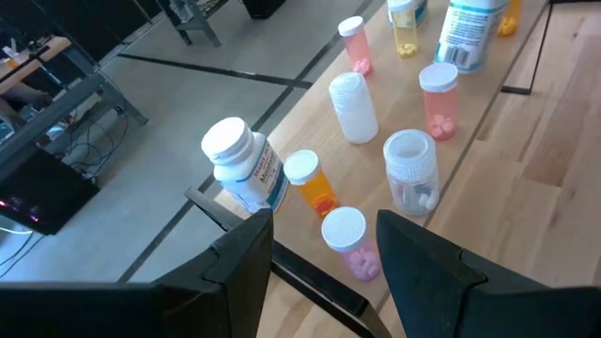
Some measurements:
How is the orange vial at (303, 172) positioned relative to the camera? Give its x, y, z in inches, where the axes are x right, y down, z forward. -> (0.0, 0.0, 8.4)
